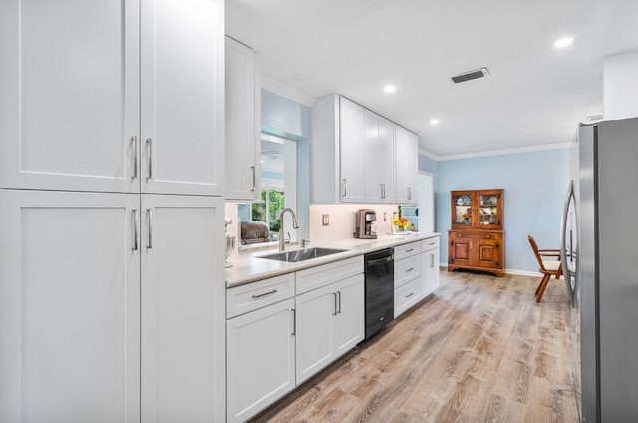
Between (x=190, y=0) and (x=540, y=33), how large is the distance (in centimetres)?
219

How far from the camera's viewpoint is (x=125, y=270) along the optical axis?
1274 millimetres

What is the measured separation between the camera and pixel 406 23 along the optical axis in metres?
2.00

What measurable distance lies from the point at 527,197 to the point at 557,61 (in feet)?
13.1

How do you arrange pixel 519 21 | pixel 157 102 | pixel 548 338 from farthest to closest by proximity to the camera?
pixel 548 338, pixel 519 21, pixel 157 102

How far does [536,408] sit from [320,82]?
9.76ft

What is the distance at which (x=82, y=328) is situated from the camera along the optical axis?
1.17m

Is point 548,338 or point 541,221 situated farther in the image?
point 541,221

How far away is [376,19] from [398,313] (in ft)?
9.26

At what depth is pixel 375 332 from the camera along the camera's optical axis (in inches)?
118

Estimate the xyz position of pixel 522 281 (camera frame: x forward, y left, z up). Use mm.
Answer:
(5383, -3514, -1212)

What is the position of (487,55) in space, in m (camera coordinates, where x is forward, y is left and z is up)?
(2.40, -1.30, 1.20)

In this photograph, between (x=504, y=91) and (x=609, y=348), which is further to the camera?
(x=504, y=91)

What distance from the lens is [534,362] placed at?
8.57 feet

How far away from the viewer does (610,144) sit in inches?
55.8

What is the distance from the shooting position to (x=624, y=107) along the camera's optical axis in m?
2.32

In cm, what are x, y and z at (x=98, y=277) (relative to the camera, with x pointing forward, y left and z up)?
(121, 85, -26)

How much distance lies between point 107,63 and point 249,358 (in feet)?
5.19

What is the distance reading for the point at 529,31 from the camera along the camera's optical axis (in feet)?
6.79

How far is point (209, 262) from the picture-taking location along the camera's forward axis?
1.57 m

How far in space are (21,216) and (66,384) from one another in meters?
0.62

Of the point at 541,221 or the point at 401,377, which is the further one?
the point at 541,221

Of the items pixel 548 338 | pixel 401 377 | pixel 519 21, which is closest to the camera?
pixel 519 21
